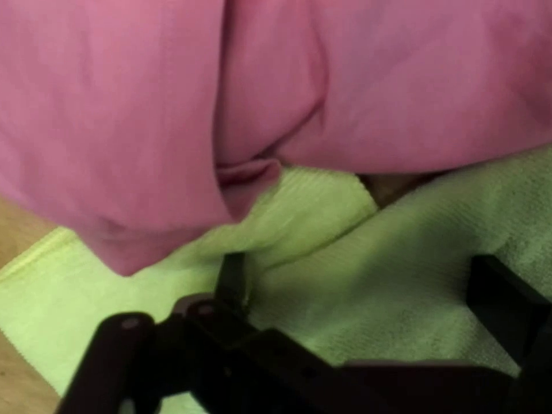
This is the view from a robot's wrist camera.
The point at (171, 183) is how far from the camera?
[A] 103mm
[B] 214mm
[A] 103mm
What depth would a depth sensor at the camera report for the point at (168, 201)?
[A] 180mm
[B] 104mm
[B] 104mm
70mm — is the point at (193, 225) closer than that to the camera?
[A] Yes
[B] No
[B] No
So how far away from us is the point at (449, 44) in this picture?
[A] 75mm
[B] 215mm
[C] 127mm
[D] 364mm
[C] 127mm
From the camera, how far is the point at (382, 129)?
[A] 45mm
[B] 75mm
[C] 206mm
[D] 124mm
[D] 124mm
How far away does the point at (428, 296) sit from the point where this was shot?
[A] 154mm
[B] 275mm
[A] 154mm
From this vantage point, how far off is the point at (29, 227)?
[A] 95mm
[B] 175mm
[B] 175mm
